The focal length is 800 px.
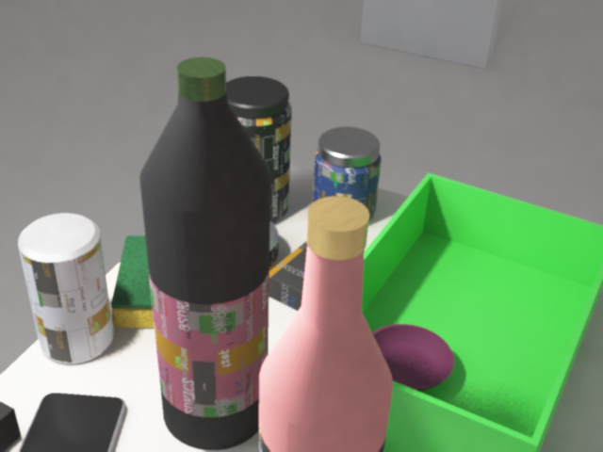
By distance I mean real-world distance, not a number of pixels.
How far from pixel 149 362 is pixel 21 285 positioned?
1.356 metres

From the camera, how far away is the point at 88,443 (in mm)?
634

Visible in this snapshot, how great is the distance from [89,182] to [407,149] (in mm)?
986

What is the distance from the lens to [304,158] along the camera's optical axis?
8.183ft

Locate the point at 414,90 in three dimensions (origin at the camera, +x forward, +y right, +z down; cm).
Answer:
(290.6, 40.7, -48.8)

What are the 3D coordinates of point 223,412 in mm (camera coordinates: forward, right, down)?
(619, -60, 144)

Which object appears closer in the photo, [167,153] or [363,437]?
[363,437]

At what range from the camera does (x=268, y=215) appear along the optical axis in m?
0.553

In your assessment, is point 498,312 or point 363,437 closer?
point 363,437

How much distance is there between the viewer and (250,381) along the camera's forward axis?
0.615 meters

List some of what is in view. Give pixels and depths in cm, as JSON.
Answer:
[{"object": "bottle", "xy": [207, 263], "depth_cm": 53.2}, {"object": "bowl", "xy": [415, 355], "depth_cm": 72.8}, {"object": "jar", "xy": [348, 166], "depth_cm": 84.5}, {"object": "can", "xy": [67, 286], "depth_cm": 66.1}]

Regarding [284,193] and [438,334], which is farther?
[284,193]

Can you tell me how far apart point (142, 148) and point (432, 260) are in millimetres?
1800

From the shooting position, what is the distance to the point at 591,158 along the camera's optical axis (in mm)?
2555

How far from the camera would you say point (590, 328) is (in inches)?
30.58

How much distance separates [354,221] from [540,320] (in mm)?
453

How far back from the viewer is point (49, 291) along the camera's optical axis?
66.2cm

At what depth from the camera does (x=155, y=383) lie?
699 mm
